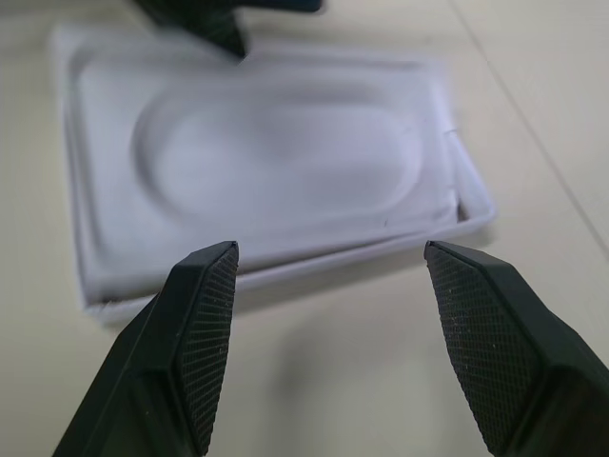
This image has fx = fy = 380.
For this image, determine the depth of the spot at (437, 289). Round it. Depth: 4 inches.
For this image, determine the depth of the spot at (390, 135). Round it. Depth: 8 inches.
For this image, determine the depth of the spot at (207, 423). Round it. Depth: 3 inches.
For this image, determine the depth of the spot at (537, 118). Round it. Depth: 10 inches.
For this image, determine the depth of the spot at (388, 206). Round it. Depth: 7 inches.
